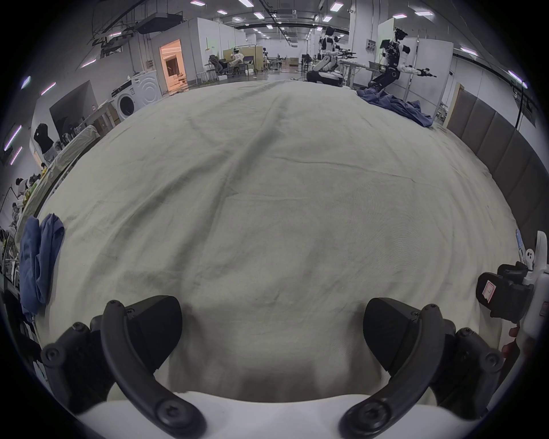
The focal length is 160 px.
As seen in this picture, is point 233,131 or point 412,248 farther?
point 233,131

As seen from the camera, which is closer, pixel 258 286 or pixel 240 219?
pixel 258 286

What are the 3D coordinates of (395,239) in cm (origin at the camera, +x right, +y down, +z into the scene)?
(9.3, 1.5, 10.2)

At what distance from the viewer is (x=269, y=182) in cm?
13.5

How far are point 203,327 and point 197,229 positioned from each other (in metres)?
0.066

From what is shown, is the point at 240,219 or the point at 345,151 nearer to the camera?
the point at 240,219

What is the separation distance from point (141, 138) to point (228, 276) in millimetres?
349

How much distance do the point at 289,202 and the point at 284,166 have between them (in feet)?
0.150

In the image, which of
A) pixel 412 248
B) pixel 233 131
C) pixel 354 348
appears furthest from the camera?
pixel 233 131

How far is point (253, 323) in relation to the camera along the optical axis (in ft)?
0.245

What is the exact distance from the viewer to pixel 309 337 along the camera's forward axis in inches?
2.74

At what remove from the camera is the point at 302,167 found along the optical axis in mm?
148

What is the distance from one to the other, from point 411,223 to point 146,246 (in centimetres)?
22.1

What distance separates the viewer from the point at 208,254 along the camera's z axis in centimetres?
9.7

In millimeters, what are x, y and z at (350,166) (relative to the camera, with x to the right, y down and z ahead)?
(79, -56, 152)

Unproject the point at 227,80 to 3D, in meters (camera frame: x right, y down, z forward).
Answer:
(-1.526, -4.522, 3.815)

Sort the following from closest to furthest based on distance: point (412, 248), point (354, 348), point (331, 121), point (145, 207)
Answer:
point (354, 348), point (412, 248), point (145, 207), point (331, 121)

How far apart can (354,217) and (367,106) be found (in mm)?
471

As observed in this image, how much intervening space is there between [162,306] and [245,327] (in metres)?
0.044

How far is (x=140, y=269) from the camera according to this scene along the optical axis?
0.088m

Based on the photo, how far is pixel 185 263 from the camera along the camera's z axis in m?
0.093

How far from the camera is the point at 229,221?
0.366 feet

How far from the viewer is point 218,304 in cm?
8.0
